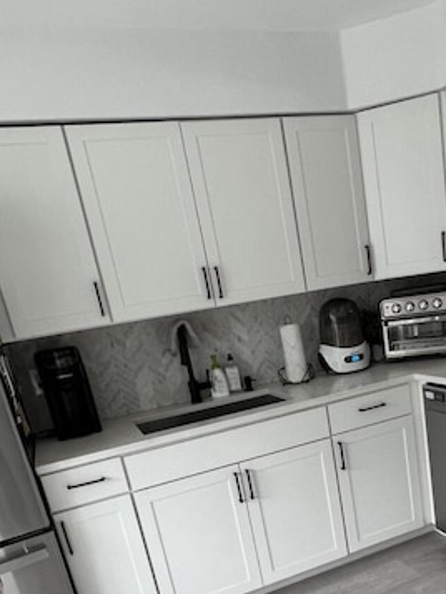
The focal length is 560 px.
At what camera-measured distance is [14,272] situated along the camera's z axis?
265 centimetres

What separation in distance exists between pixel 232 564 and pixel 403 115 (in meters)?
2.33

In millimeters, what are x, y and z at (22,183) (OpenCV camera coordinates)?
(-783, -394, 2707)

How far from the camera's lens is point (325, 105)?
309cm

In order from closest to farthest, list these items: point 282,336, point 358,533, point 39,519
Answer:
point 39,519
point 358,533
point 282,336

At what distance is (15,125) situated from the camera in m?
2.74

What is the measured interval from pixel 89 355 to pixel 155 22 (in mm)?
1472

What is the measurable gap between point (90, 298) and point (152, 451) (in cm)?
76

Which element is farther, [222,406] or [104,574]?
[222,406]

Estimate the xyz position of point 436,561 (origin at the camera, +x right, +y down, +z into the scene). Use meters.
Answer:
(1.07, 1.32, 2.46)

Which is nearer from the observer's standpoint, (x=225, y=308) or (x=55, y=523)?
(x=55, y=523)

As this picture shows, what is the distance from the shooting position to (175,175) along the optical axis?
2868 mm

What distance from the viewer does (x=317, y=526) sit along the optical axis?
251 centimetres

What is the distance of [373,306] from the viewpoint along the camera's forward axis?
340cm

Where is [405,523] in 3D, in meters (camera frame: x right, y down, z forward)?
(0.95, 1.18, 2.65)

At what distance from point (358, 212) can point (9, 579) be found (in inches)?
93.7

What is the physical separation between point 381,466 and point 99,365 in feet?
5.04

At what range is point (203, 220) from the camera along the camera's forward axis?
2884mm

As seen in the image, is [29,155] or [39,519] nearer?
[39,519]

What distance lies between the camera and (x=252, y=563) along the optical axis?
2416 millimetres

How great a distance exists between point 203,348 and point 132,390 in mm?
441

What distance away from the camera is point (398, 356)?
2.99m

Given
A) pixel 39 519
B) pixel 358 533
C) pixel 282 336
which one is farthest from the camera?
pixel 282 336
